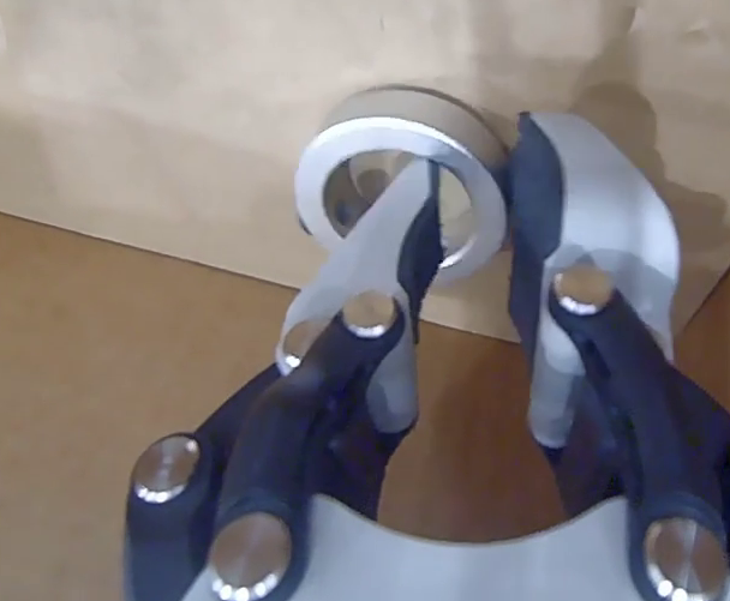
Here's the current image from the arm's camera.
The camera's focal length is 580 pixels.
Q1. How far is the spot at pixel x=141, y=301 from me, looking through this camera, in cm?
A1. About 18.5 cm

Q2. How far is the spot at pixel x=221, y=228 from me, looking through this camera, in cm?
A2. About 17.5 cm

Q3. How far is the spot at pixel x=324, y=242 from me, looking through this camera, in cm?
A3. About 14.8 cm

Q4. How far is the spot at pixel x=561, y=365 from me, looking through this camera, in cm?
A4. About 8.1 cm

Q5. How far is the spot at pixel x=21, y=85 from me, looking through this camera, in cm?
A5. About 15.5 cm

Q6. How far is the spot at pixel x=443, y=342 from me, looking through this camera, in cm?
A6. About 18.1 cm

